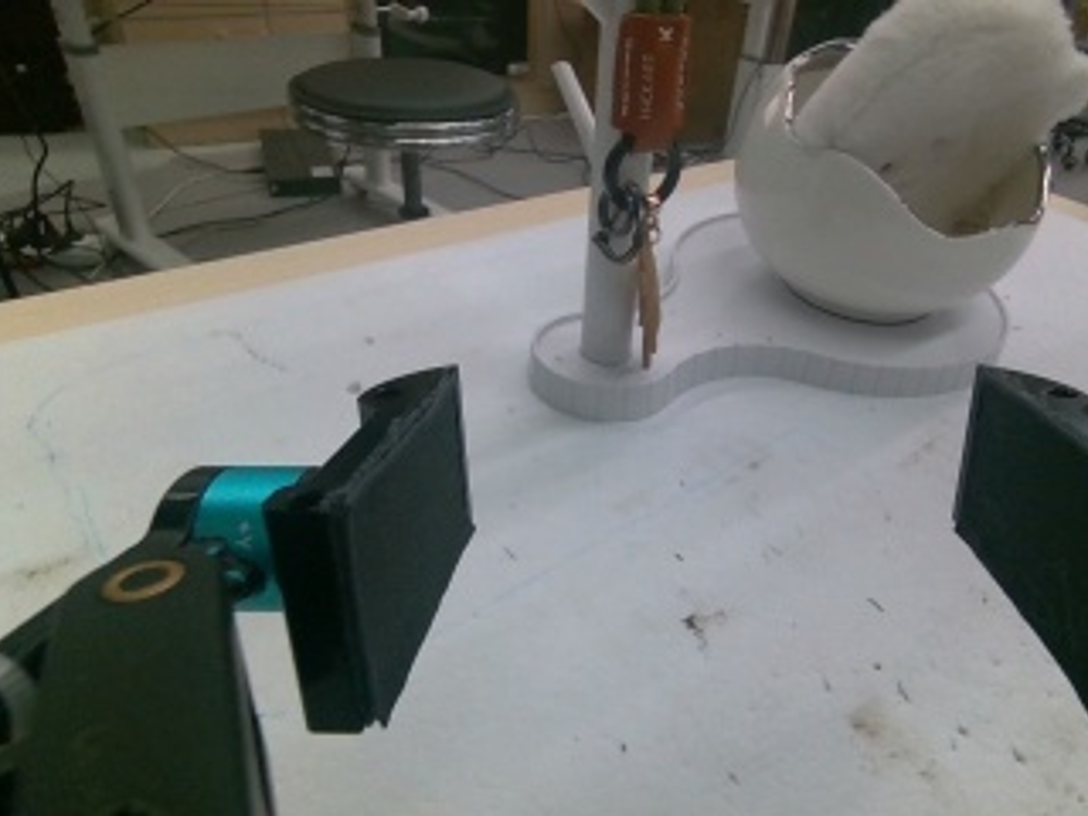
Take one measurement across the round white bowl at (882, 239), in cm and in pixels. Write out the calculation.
True size ≈ 12.3 cm
Edge pixels: (753, 128), (1009, 269)
Size in pixels = √((1009 − 753)² + (269 − 128)²) = 292 px
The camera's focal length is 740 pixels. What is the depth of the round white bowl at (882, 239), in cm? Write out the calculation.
Distance = focal length × true size / size in pixels = 740 × 12.3 / 292 = 31.2 cm
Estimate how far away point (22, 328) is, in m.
0.283
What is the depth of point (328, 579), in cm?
7.0
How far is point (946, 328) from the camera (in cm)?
34.5
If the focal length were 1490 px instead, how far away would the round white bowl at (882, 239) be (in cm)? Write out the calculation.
Distance = focal length × true size / size in pixels = 1490 × 12.3 / 292 = 62.8 cm
